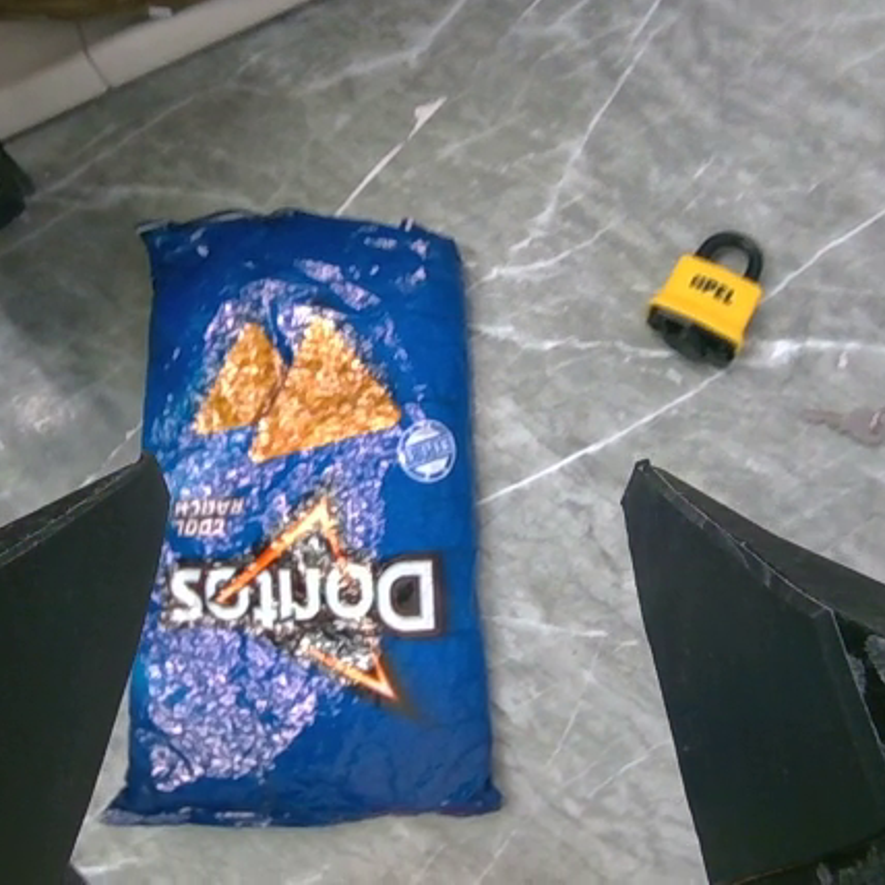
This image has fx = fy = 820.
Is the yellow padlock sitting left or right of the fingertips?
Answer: right
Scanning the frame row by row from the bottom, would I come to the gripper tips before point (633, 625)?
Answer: no
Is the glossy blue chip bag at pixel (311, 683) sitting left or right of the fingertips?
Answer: left
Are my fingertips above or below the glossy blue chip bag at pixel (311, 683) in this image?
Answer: above
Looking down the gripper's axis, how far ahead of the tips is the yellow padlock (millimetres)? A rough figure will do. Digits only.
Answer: 203
